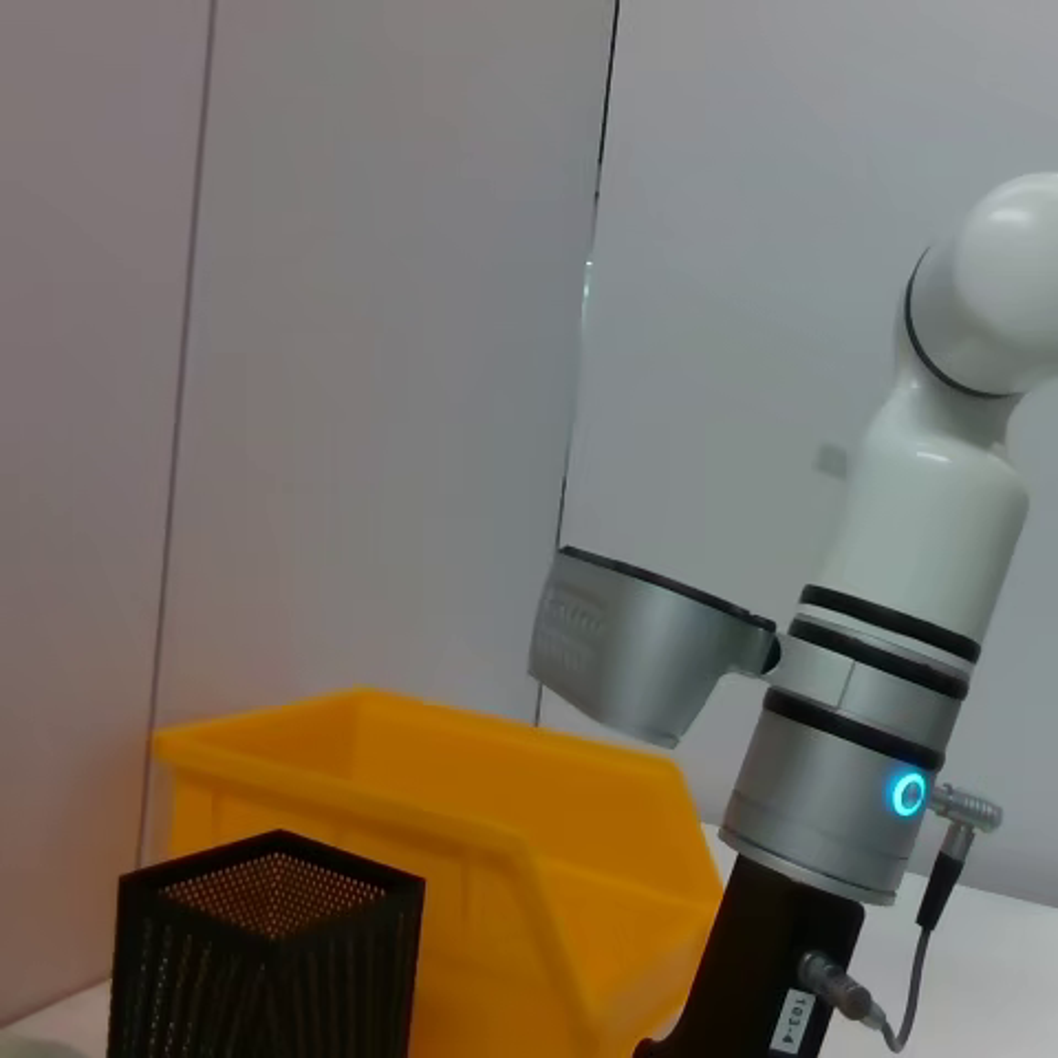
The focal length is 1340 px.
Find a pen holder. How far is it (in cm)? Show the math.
Pixel: (265, 948)
Endpoints: (115, 944), (419, 944)
Size in the image = 419 - 115 = 304 px
True size ~ 9.6 cm
Depth = focal length * true size / size in the image = 1340 * 9.6 / 304 = 42.3 cm
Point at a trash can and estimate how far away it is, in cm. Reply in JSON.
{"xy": [441, 816], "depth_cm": 51.1}
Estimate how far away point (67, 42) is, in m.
0.508
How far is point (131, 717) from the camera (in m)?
0.590
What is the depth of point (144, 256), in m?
0.559
